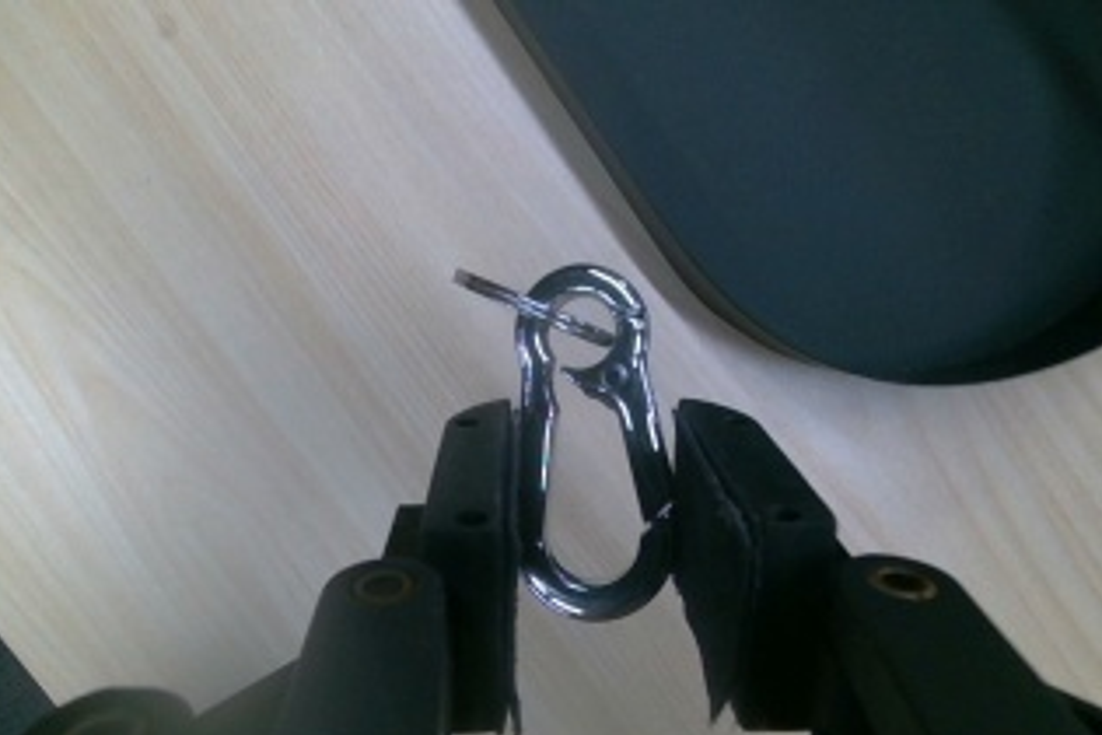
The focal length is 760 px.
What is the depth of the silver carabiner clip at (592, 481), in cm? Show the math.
Physical size ≈ 5.4 cm
Opposite edges: (548, 276), (622, 615)
Size in pixels = sqrt((622 - 548)^2 + (615 - 276)^2) = 347 px
Distance from the camera = focal length * physical size / size in pixels = 760 * 5.4 / 347 = 11.8 cm
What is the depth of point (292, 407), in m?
0.215
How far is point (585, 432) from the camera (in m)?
0.214
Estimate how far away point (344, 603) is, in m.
0.070
